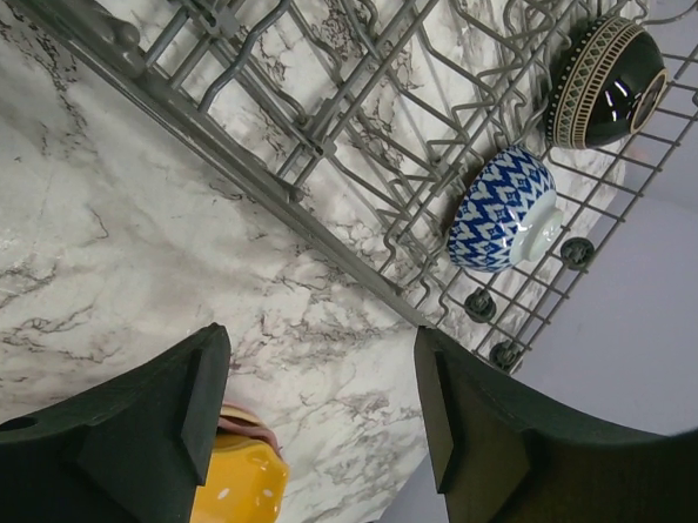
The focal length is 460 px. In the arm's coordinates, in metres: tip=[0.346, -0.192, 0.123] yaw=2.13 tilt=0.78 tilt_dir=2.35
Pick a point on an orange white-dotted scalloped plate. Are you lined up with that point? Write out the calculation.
Orange white-dotted scalloped plate: pixel (236, 507)
Where the gripper would land, going straight down: (162, 207)
Gap right in the picture ≈ -0.026 m (measured in the arm's xy plane; from this camera angle, the point appears right of the landing spot)
Gap up in the picture ≈ -0.198 m
Picture right, in the arm's axes = (cos(yaw), sin(yaw)) = (cos(2.13), sin(2.13)) = (-0.531, 0.848)
Picture up, in the arm's axes = (-sin(yaw), cos(yaw)) = (-0.848, -0.531)
Move = gap right · picture right + gap up · picture up = -0.026 · (-0.531, 0.848) + (-0.198) · (-0.848, -0.531) = (0.182, 0.083) m
Goal = tip + move = (0.346, -0.192) + (0.182, 0.083) = (0.528, -0.109) m
Distance to move = √(0.182² + 0.083²) = 0.200 m
Lined up (within 0.02 m)? 0.200 ≥ 0.02, so no
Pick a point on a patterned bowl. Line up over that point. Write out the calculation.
Patterned bowl: pixel (508, 219)
Where the gripper would land, going straight down: (162, 207)
Gap right in the picture ≈ 0.240 m
Gap up in the picture ≈ -0.091 m
Picture right, in the arm's axes = (cos(yaw), sin(yaw)) = (cos(2.13), sin(2.13)) = (-0.531, 0.848)
Picture up, in the arm's axes = (-sin(yaw), cos(yaw)) = (-0.848, -0.531)
Move = gap right · picture right + gap up · picture up = 0.240 · (-0.531, 0.848) + (-0.091) · (-0.848, -0.531) = (-0.050, 0.252) m
Goal = tip + move = (0.346, -0.192) + (-0.050, 0.252) = (0.296, 0.060) m
Distance to move = √((-0.050)² + 0.252²) = 0.257 m
Lined up to begin with (within 0.02 m)? 0.257 ≥ 0.02, so no
